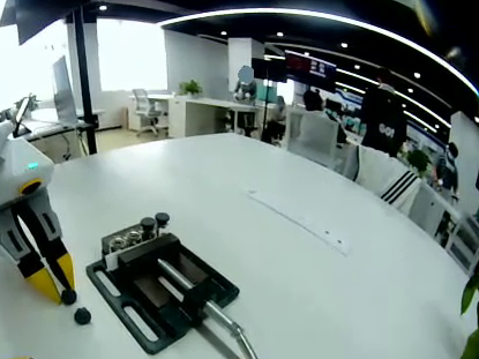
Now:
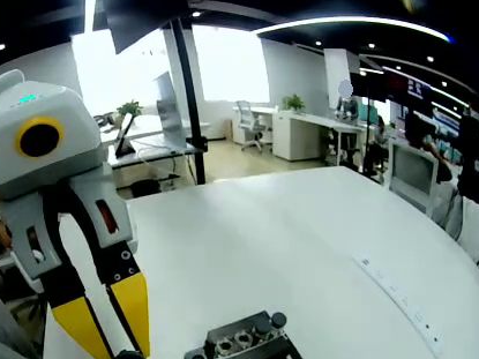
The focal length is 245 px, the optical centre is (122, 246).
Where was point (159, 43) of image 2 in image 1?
[62, 37]
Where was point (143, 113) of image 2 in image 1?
[40, 107]
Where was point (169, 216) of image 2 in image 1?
[63, 179]
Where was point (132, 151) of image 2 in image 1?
[28, 131]
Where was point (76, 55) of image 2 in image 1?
out of view
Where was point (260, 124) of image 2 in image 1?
[156, 109]
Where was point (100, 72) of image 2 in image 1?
[1, 67]
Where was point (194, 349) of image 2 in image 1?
[94, 262]
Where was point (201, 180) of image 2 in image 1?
[93, 154]
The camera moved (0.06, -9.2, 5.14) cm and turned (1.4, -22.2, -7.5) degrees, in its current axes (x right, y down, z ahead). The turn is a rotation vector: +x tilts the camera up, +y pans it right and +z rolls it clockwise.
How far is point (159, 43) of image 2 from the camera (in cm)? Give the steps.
Match in image 1: (62, 37)
Lens distortion: too large to triangulate
Depth by eye ≈ 320.5 cm
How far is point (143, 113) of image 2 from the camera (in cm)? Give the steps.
Match in image 1: (40, 107)
Lens distortion: too large to triangulate
Depth by eye ≈ 362.8 cm
